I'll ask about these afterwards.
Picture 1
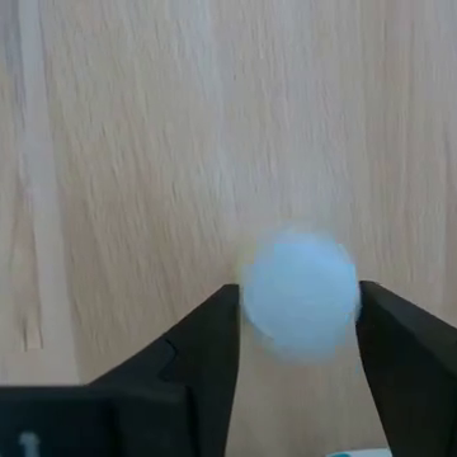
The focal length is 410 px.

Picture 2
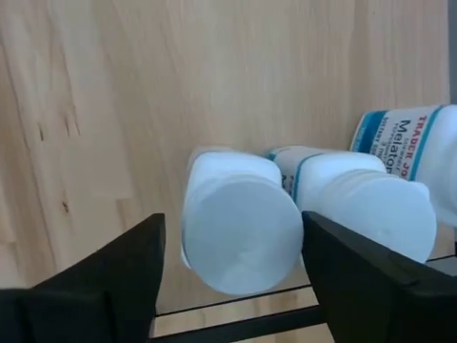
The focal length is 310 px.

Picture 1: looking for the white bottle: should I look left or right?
Right.
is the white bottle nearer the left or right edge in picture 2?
Right.
